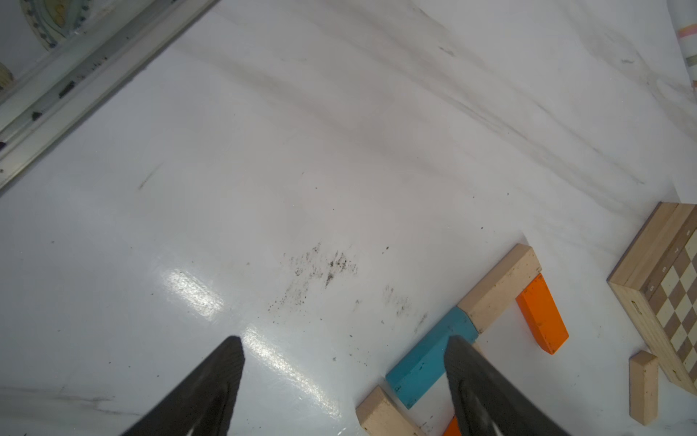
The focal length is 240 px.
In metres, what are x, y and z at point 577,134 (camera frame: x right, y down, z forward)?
(0.240, -0.075, 0.252)

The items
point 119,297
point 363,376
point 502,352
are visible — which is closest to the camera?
point 119,297

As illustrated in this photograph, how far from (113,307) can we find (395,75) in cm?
24.7

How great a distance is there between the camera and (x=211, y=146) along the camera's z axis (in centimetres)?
16.2

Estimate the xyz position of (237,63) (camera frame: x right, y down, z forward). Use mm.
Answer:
(-70, -92, 160)

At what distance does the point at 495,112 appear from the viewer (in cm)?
22.0

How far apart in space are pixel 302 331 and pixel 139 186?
146 mm

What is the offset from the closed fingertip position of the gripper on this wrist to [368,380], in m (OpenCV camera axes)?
(0.020, 0.088, 0.120)

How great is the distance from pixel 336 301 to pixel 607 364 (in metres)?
0.38

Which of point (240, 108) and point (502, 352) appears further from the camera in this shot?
point (502, 352)

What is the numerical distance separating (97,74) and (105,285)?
14.1 cm

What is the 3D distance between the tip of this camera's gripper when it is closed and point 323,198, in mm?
110

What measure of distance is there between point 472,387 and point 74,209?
221 mm

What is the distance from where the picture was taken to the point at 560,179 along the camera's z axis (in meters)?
0.25

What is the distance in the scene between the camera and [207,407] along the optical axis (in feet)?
0.24

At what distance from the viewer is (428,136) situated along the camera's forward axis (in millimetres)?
204

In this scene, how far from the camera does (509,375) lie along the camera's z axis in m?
0.26

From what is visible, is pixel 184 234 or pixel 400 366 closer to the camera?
pixel 184 234

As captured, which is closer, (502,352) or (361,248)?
(361,248)

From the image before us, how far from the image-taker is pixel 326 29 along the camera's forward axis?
17.3 centimetres

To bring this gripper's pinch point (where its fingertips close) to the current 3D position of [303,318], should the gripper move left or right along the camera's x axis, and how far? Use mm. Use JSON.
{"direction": "left", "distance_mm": 33}

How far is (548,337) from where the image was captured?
0.25 meters

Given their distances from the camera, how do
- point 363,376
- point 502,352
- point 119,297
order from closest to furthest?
point 119,297
point 363,376
point 502,352

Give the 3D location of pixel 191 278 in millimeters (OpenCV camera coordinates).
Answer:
(-105, 43, 168)

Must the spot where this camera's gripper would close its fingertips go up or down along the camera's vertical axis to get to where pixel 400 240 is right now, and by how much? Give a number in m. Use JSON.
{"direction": "up", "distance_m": 0.028}

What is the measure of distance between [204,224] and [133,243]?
4.3cm

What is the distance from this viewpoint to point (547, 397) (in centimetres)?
28.5
